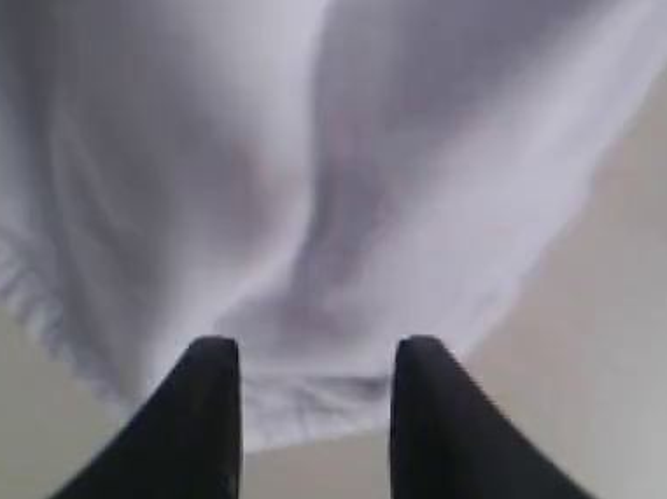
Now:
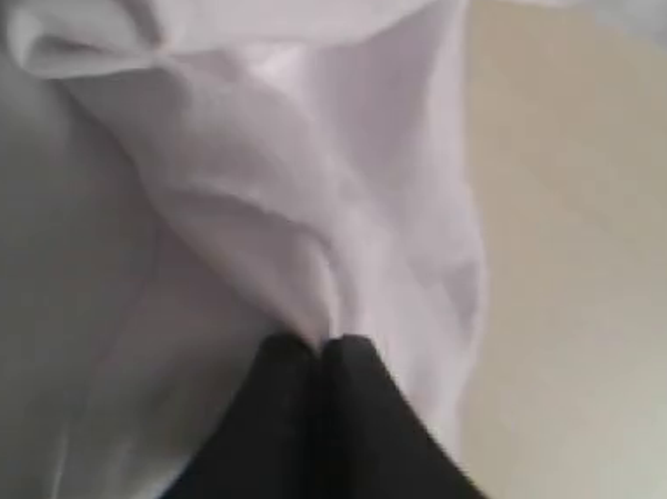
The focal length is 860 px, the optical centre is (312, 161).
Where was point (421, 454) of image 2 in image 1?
on the gripper
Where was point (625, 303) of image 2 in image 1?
out of view
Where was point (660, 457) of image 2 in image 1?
out of view
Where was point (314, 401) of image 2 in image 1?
on the gripper
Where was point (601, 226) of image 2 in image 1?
out of view
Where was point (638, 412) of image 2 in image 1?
out of view
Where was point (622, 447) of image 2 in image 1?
out of view
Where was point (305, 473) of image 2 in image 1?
on the gripper
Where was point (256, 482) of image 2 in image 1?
on the gripper
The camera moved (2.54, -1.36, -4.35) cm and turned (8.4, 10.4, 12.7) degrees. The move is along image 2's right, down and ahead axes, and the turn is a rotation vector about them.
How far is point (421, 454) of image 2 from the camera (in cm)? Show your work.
Match in image 1: it moves with the camera, so can't triangulate
Estimated depth ≈ 8.5 cm
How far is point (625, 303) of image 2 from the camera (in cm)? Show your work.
Match in image 1: out of view, so can't triangulate
Estimated depth ≈ 22.9 cm
